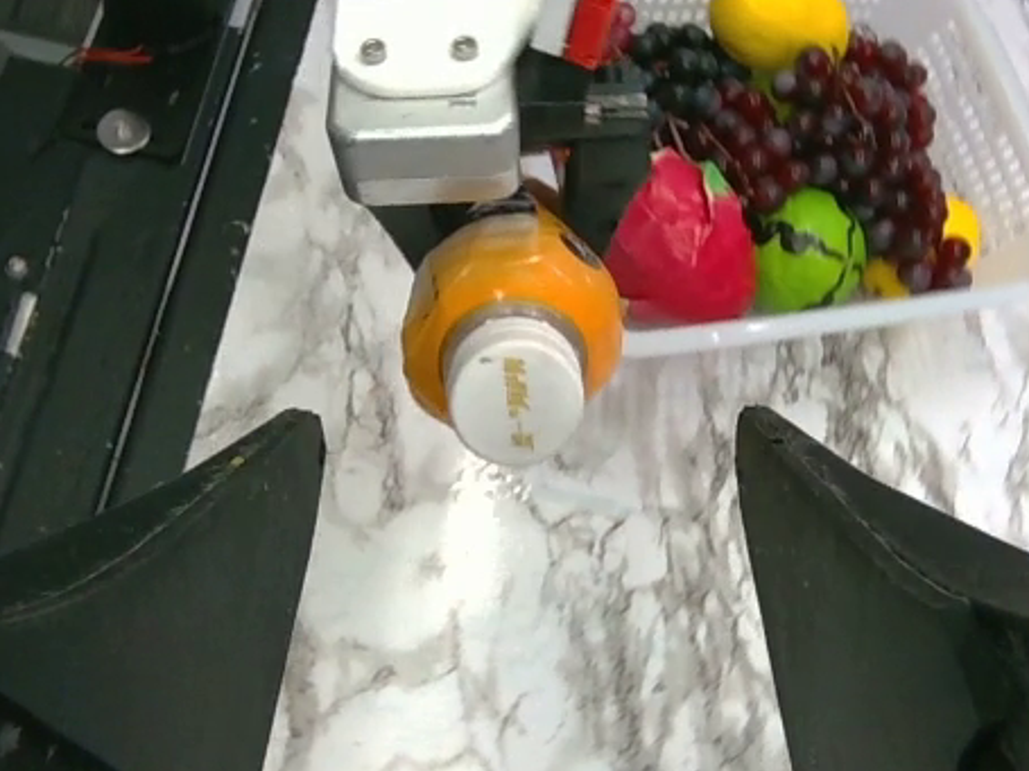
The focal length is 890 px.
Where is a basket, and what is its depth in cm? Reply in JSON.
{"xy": [991, 150], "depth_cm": 59.7}
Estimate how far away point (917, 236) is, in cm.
53.2
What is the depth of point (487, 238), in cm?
22.6
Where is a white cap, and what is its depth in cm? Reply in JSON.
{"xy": [514, 371], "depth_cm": 19.2}
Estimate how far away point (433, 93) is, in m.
0.19
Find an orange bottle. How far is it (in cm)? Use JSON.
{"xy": [514, 315], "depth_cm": 20.3}
